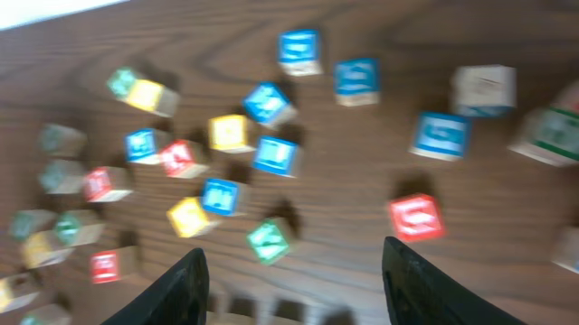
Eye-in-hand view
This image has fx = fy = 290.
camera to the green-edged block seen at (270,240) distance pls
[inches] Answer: about 9.9in
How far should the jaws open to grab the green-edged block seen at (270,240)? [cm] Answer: about 3.1cm
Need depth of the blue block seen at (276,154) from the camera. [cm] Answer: about 26.0cm
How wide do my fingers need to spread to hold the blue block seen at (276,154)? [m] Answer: about 0.036m
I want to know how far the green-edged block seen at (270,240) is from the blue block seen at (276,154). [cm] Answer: about 7.5cm
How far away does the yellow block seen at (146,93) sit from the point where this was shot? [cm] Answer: about 31.1cm
